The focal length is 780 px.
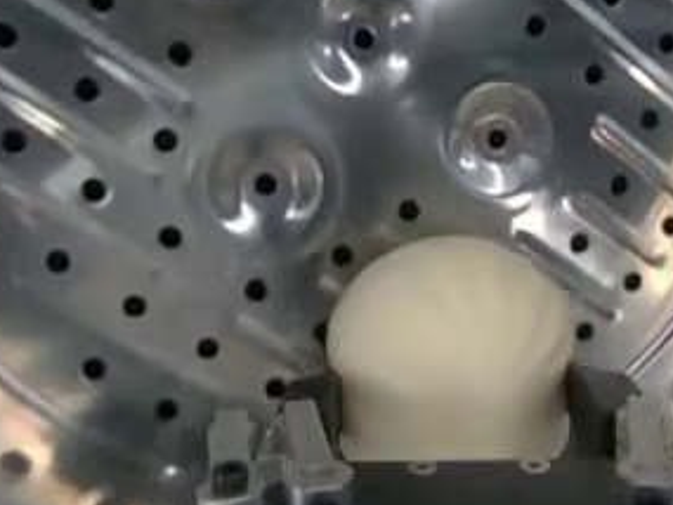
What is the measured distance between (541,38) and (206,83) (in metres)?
0.100

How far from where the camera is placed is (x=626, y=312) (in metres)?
0.247

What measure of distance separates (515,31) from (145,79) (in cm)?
10.8

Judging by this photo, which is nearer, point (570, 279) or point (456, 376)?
point (456, 376)

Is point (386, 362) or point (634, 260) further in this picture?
point (634, 260)

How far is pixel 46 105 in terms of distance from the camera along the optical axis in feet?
0.724

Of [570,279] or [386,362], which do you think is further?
[570,279]

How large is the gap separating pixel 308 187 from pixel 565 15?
0.094m

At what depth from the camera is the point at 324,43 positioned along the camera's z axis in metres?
0.221

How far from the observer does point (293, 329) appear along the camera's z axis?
24.4 cm

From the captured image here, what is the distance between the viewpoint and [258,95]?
0.733ft

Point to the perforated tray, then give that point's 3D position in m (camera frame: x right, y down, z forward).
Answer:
(114, 46), at (-0.060, -0.057, 0.218)

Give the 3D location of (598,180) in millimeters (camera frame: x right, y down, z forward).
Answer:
(83, -23, 238)

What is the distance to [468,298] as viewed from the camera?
0.224 metres

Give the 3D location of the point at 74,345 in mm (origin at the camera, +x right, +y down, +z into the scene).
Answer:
(-75, 26, 236)

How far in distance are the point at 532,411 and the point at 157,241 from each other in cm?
11.9

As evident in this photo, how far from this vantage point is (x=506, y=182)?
236mm

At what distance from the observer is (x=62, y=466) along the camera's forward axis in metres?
0.227
